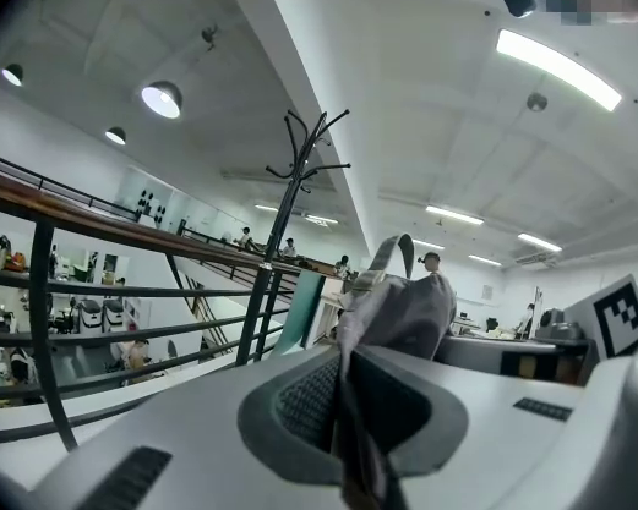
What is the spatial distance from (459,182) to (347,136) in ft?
9.49

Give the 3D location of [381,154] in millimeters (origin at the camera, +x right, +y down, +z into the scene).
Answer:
(1171, -1973, 3204)

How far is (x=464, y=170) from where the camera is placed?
8.704ft

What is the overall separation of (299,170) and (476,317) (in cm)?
752.0

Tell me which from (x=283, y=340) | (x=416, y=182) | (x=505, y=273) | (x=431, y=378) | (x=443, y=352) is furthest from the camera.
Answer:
(x=505, y=273)

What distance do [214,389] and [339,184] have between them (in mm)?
2436

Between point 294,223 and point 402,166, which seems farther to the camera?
point 294,223

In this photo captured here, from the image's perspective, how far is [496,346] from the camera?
97mm

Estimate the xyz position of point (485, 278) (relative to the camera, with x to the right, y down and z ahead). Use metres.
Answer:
(5.928, 0.834, 5.041)

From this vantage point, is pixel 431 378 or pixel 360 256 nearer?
pixel 431 378

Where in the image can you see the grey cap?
[409, 306]

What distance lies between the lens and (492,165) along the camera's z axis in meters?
2.19

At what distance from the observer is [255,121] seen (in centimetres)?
305.7

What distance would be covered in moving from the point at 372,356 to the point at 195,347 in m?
4.00

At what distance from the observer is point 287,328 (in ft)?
4.86

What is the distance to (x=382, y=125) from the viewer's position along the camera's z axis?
2.52 meters

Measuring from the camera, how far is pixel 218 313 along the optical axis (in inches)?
187.41

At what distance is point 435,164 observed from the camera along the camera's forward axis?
113.25 inches
